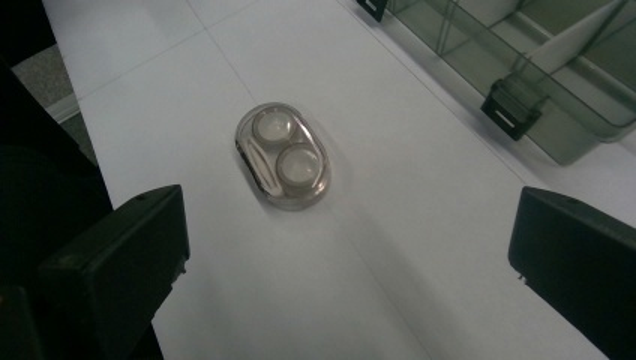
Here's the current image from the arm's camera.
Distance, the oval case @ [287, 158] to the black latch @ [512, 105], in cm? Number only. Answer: 11.5
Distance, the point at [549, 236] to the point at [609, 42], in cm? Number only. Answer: 17.4
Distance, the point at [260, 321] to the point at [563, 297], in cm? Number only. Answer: 12.6
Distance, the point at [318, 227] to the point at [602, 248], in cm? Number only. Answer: 12.3
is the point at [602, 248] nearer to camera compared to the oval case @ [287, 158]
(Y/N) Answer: Y
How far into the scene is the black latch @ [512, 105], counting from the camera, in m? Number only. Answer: 0.160
